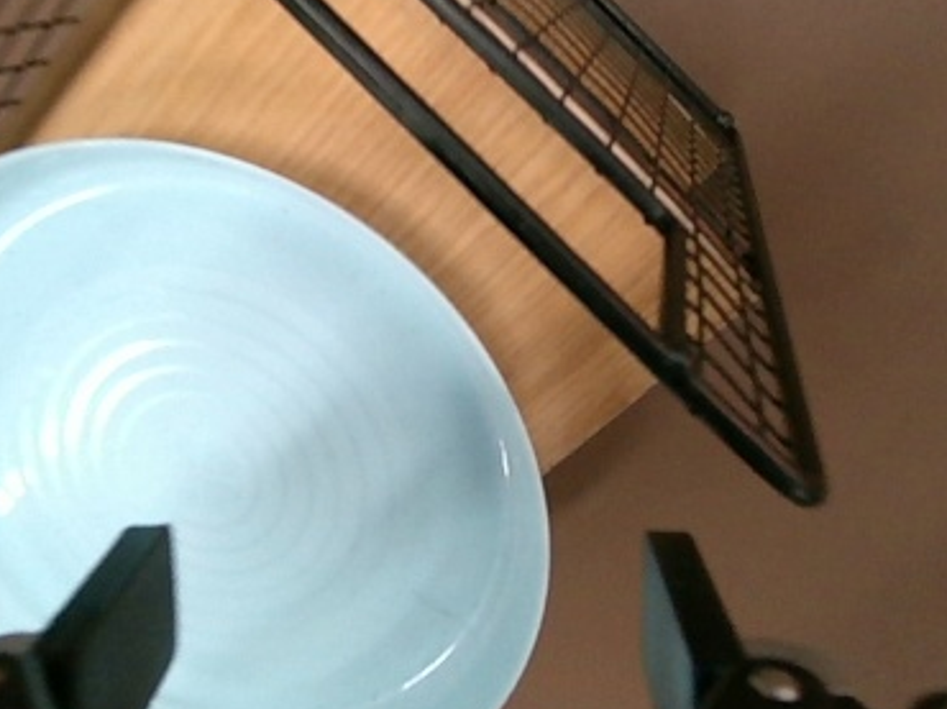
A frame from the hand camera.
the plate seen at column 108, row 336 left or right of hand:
Left
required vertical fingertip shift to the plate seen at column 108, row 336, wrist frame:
Up by 1in
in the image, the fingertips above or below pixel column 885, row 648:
Above
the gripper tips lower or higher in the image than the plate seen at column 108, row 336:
Lower
